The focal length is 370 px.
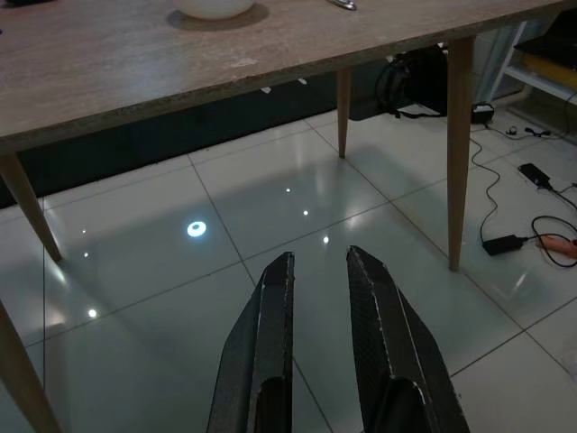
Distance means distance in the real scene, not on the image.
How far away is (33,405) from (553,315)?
120.8 cm

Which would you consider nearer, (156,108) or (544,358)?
(156,108)

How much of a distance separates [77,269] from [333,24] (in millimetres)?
997

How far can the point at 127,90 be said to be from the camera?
0.40 metres

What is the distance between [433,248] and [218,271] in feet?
2.18

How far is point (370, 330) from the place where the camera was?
0.259 ft

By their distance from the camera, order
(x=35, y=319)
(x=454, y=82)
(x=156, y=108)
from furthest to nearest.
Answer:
1. (x=35, y=319)
2. (x=454, y=82)
3. (x=156, y=108)

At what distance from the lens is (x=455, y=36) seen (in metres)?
0.52

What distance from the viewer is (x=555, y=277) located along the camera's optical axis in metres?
1.09

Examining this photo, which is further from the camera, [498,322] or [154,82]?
[498,322]

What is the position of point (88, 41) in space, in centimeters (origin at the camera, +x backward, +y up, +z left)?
(-51.9, 25.1, 29.3)

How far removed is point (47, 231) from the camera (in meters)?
1.02

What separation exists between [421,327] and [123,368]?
97.7cm

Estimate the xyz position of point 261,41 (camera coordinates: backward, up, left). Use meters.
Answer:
(-0.486, 0.233, 0.043)

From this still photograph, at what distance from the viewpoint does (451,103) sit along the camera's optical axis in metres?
0.79

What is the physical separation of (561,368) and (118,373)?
41.96 inches

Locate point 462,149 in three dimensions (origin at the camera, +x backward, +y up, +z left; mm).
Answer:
(-836, 154, -384)

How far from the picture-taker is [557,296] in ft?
3.41

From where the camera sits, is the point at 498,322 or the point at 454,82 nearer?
the point at 454,82

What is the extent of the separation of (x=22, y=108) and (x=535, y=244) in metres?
1.34

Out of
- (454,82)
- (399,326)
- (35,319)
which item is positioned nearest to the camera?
(399,326)

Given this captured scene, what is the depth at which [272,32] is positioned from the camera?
0.51 metres

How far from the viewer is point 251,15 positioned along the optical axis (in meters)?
0.56
